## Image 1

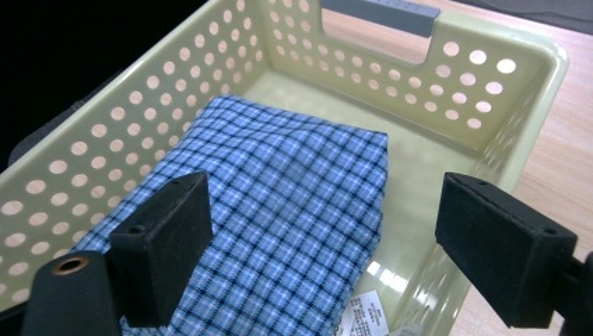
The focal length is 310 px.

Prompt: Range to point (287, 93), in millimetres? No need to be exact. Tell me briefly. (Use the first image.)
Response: 267 millimetres or so.

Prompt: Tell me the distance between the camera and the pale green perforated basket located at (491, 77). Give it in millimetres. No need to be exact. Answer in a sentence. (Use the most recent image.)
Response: The pale green perforated basket located at (491, 77) sits about 171 millimetres away.

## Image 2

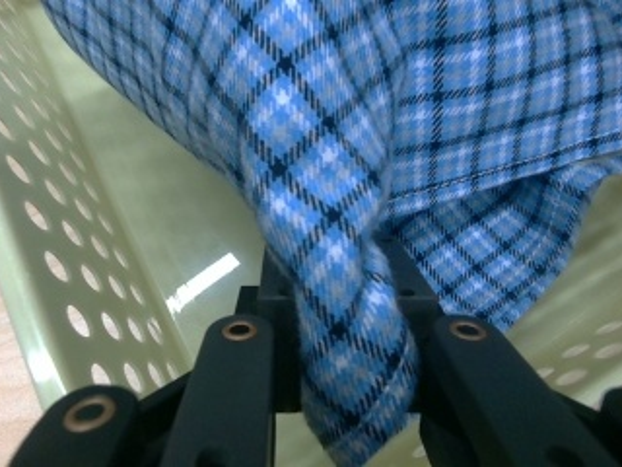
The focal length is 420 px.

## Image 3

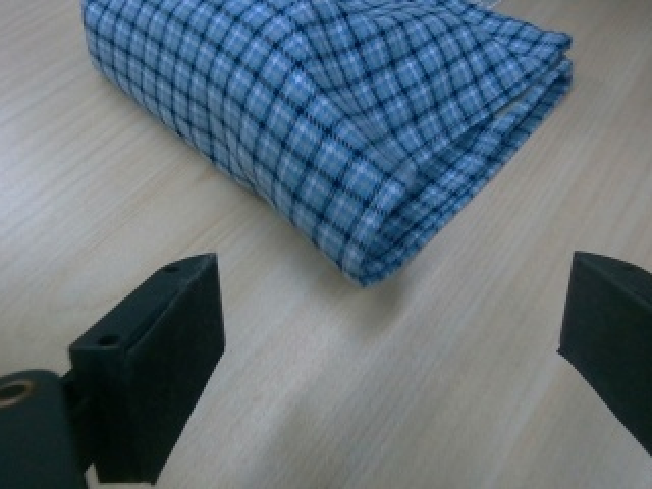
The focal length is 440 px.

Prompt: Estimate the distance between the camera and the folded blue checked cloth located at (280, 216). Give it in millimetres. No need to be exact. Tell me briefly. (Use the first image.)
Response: 175 millimetres, roughly.

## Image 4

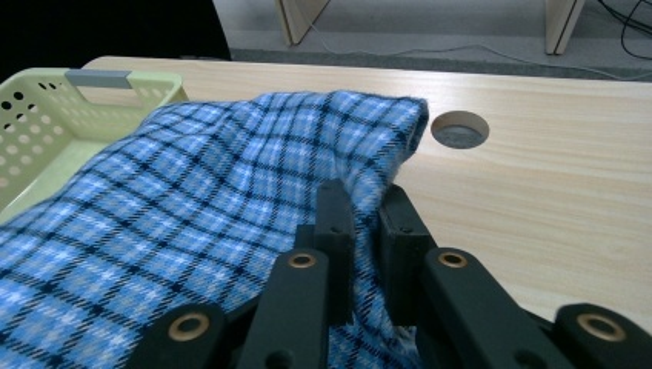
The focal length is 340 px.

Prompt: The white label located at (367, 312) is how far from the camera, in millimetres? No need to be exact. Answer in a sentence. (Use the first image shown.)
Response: I'd estimate 171 millimetres.

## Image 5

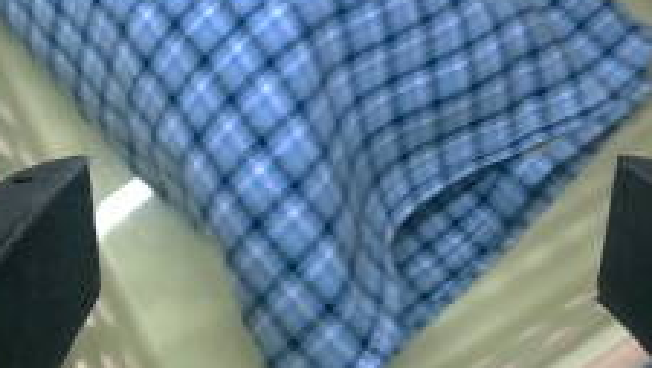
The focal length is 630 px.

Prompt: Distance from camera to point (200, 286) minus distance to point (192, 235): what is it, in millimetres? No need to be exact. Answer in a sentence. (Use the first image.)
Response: Point (200, 286) is farther by 63 millimetres.

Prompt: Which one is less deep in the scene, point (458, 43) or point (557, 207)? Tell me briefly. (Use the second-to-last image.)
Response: Looks like point (557, 207).

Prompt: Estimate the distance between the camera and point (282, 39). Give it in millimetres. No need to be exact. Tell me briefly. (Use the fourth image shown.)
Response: About 1819 millimetres.

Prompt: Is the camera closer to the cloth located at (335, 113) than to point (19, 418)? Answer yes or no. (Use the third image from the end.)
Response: No.

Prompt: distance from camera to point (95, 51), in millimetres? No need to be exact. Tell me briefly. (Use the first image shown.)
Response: 1109 millimetres.

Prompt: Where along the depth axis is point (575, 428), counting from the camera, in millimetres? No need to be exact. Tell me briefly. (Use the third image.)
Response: 126 millimetres or so.

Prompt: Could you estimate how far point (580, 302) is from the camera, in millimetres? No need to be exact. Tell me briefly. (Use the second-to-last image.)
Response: Looks like 201 millimetres.

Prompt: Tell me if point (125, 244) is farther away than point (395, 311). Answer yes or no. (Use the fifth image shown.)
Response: Yes.

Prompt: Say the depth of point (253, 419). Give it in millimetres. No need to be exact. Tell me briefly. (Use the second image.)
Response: Roughly 51 millimetres.

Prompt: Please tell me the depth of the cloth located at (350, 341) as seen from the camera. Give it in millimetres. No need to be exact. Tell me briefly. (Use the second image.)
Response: 67 millimetres.

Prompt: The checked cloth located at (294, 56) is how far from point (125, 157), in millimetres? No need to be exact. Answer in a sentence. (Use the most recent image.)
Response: That's roughly 64 millimetres.

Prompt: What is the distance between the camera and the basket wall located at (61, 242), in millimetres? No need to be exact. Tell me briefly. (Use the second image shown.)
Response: Close to 108 millimetres.

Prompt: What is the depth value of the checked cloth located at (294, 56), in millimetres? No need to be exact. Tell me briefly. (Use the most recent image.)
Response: 126 millimetres or so.

